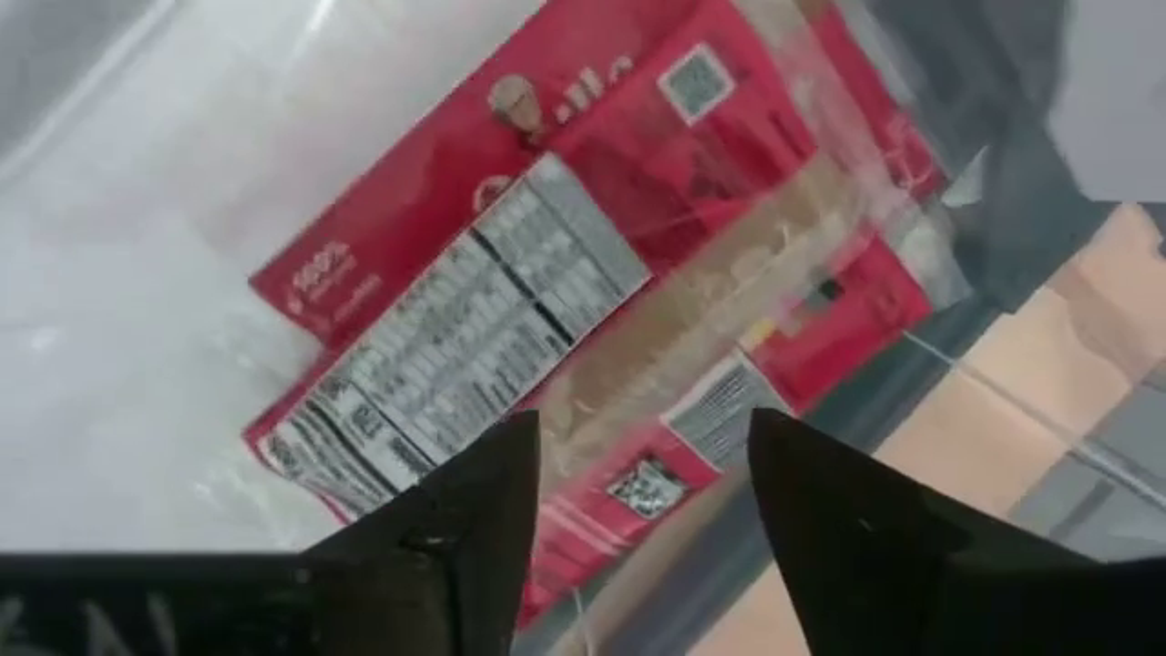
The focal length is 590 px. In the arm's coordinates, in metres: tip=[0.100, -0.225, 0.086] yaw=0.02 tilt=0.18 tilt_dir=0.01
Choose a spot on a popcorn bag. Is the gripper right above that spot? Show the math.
Popcorn bag: at (633, 248)
Where the gripper would land: (572, 298)
Error right in the image ≈ 0.006 m
Error up in the image ≈ 0.028 m
Image right, in the arm's axes = (cos(yaw), sin(yaw)) = (cos(0.02), sin(0.02)) = (1.000, 0.020)
Image up, in the arm's axes = (-sin(yaw), cos(yaw)) = (-0.020, 1.000)
Move = error right × image right + error up × image up = 0.006 × (1.000, 0.020) + 0.028 × (-0.020, 1.000) = (0.005, 0.028) m
New position = tip + move = (0.100, -0.225) + (0.005, 0.028) = (0.105, -0.197) m
Length of the move = √(0.005² + 0.028²) = 0.028 m
Lined up (within 0.02 m)? 0.028 ≥ 0.02, so no
